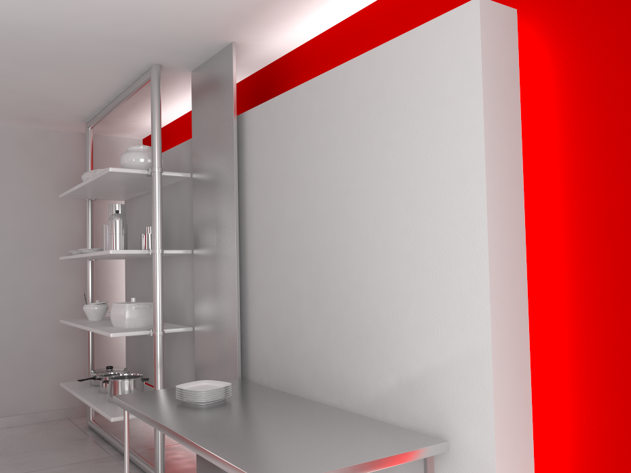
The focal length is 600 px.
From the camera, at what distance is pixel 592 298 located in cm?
202

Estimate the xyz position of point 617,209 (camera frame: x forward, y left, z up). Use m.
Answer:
(1.95, -0.98, 0.09)

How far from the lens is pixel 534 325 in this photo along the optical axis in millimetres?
2197

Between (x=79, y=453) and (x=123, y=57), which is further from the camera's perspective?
(x=79, y=453)

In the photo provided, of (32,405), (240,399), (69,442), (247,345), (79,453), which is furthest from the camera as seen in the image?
(32,405)

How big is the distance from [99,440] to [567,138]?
4039 mm

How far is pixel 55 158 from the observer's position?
5.38 m

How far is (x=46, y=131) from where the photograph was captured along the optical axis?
17.5 ft

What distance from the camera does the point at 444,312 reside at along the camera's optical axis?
85.0 inches

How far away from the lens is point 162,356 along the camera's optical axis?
3.66m

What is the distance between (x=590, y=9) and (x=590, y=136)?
0.43 metres

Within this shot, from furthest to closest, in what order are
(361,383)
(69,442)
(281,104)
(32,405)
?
(32,405)
(69,442)
(281,104)
(361,383)

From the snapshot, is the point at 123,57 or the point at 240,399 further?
the point at 123,57

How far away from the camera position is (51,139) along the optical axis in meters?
5.37

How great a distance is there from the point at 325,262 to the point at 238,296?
79 centimetres

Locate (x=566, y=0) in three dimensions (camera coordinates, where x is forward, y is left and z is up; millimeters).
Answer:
(2115, -877, 825)

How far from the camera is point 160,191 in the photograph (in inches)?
146

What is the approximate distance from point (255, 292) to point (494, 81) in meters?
1.77

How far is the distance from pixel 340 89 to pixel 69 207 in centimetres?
363

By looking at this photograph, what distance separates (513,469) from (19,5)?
117 inches

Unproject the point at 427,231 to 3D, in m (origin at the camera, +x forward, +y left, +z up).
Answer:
(2.23, -0.42, 0.02)

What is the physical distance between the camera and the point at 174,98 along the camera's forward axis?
4.50m

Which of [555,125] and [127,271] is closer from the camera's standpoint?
[555,125]
